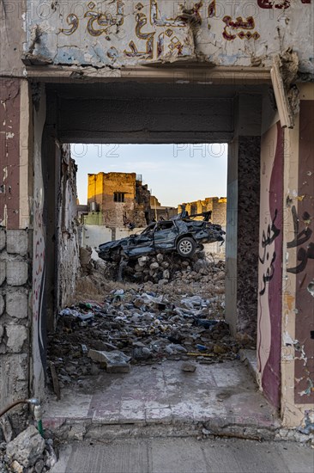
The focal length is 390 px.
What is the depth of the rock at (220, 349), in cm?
516.4
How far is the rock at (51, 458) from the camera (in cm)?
301.4
